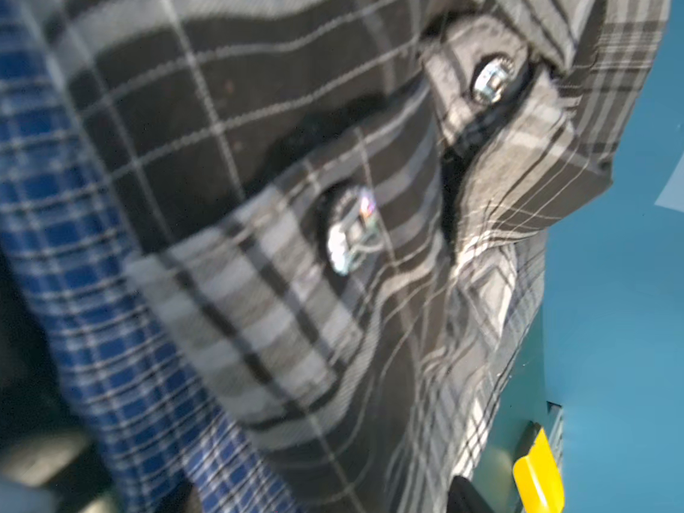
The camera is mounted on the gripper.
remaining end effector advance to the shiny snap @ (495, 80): 4.2 cm
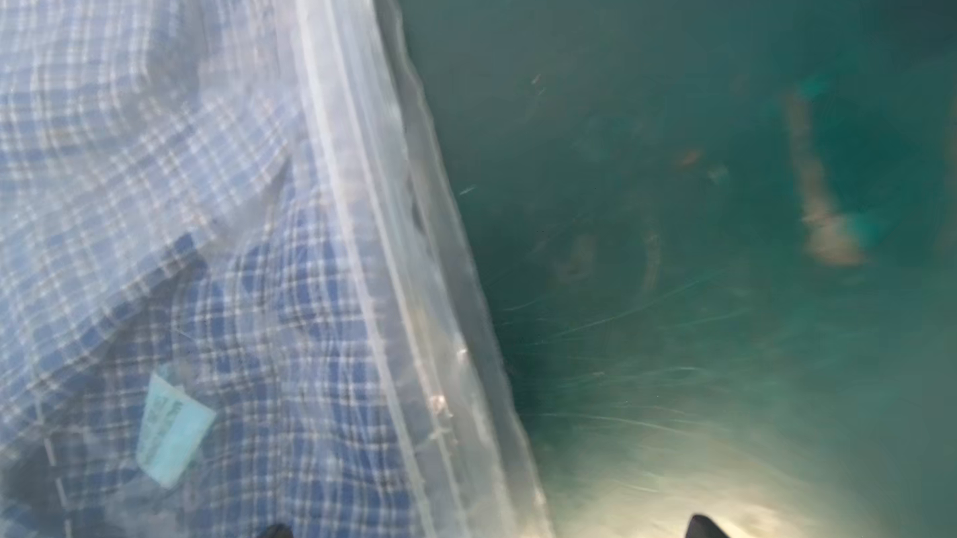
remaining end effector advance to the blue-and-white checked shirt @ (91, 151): 8.8 cm
